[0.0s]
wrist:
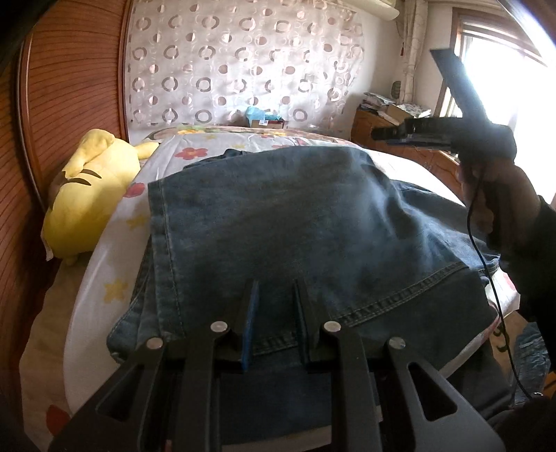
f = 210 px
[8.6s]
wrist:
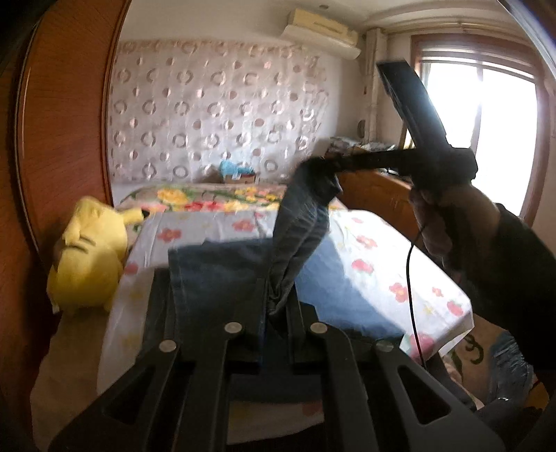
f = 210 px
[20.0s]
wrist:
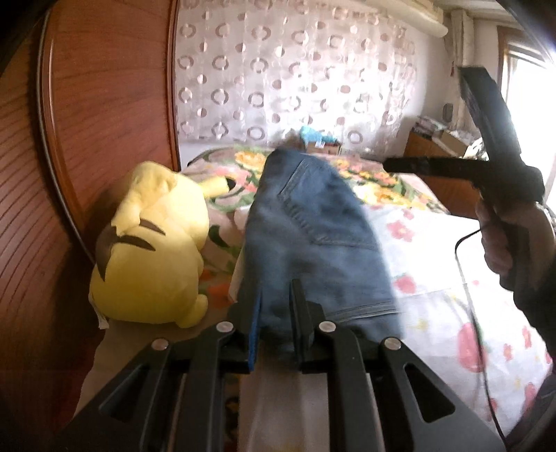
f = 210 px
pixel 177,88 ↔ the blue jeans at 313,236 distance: 198.7 cm
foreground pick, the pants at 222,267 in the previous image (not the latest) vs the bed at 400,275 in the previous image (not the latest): The pants
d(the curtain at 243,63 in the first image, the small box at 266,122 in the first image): 62.4 cm
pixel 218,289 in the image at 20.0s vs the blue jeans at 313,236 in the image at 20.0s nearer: The blue jeans at 313,236 in the image at 20.0s
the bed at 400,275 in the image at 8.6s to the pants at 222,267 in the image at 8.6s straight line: 36.2 cm
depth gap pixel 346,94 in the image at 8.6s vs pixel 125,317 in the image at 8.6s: 180.3 cm
